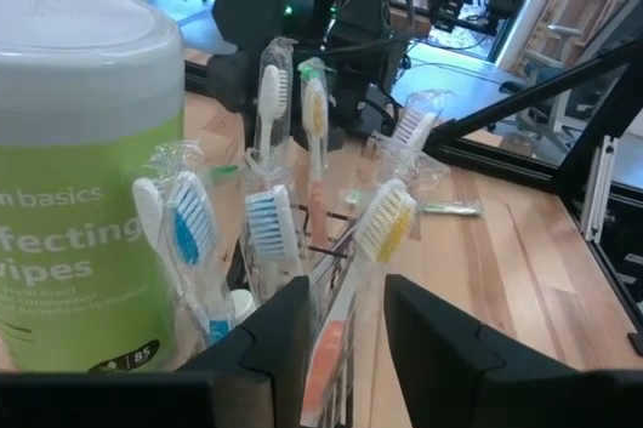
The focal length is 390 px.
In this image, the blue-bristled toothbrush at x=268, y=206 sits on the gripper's left.
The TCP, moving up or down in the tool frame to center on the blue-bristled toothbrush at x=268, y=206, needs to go 14 mm up.
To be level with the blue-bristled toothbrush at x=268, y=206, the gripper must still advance 34 mm.
